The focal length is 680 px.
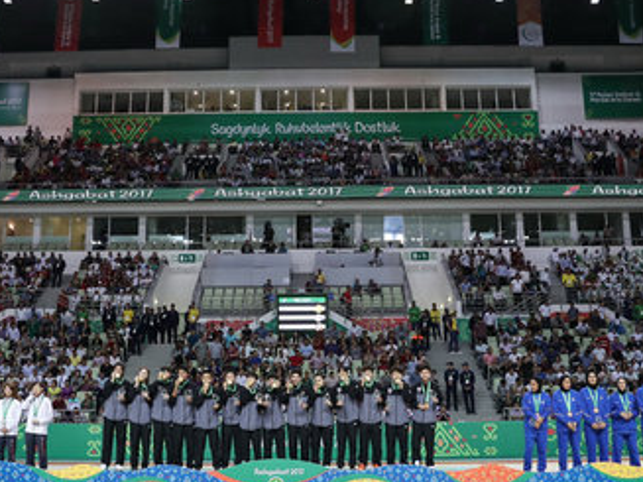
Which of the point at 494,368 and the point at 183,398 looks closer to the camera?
the point at 183,398

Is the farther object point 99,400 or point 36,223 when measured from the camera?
point 36,223

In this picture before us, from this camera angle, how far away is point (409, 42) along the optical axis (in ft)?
135

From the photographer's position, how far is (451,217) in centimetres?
3481

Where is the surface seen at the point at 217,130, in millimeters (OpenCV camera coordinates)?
(-5948, -6267, 38368)

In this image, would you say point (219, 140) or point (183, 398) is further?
point (219, 140)

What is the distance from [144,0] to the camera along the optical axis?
117 ft

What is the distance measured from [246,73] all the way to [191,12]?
4488mm

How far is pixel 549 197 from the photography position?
108 ft

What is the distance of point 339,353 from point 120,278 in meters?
11.8

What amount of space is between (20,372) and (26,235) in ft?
49.9

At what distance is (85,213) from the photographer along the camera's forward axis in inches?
1340

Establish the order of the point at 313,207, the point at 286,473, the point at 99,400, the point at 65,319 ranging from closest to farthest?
the point at 286,473 → the point at 99,400 → the point at 65,319 → the point at 313,207

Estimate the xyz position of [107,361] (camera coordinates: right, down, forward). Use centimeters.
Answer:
(-717, 400, 2245)

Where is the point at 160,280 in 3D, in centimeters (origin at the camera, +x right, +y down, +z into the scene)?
(-749, 182, 3123)

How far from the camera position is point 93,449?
57.5 feet

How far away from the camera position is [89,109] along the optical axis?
3909cm

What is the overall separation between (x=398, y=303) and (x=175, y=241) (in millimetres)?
12007

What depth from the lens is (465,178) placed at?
33282 millimetres

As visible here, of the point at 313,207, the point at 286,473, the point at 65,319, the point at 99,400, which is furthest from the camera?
the point at 313,207

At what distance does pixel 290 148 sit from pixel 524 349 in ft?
58.3

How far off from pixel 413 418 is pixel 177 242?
22.1m

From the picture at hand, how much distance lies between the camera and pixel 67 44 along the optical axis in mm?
31370
